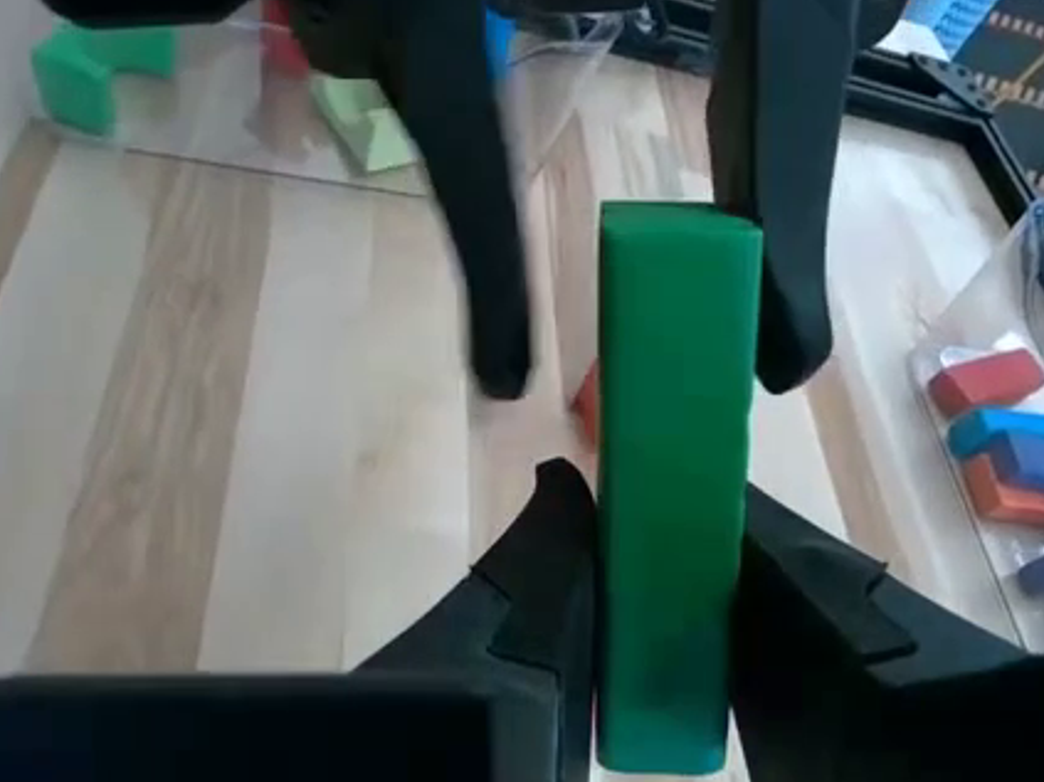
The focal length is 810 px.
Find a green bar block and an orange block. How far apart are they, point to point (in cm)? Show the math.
Green bar block: pixel (677, 250), depth ≈ 7.3 cm
Orange block: pixel (1013, 504), depth ≈ 38.7 cm
Offset across the image ≈ 21.3 cm
Depth offset = 38.7 − 7.3 = 31.4 cm
Distance = √(offset across the image² + depth offset²) = √(21.3² + 31.4²) = 37.9 cm
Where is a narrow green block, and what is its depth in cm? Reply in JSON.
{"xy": [67, 72], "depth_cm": 33.1}
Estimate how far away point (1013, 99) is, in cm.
283.4
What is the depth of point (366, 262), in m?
0.362
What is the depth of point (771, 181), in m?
0.084
